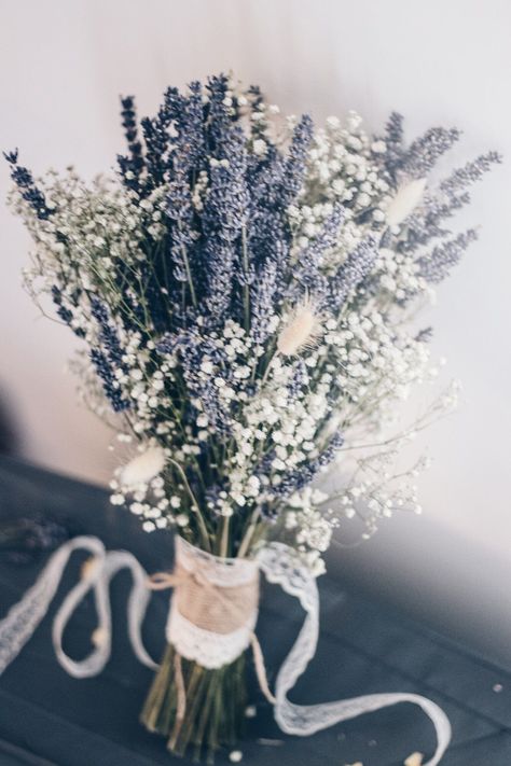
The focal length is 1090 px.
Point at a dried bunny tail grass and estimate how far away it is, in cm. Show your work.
Pixel: (300, 329)
Endpoints: (285, 356), (313, 304)
Apparent span = √((313 − 285)² + (356 − 304)²) = 59 px
Real span ≈ 2.9 cm
Depth = focal length × real span ÷ apparent span = 1090 × 2.9 ÷ 59 = 53.6 cm
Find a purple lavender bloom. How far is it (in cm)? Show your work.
Pixel: (133, 145)
Endpoints: (128, 96), (135, 191)
Apparent span = √((135 − 128)² + (191 − 96)²) = 95 px
Real span ≈ 5.2 cm
Depth = focal length × real span ÷ apparent span = 1090 × 5.2 ÷ 95 = 59.7 cm
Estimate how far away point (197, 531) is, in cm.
64.9
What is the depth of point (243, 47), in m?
0.674
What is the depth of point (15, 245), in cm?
84.3
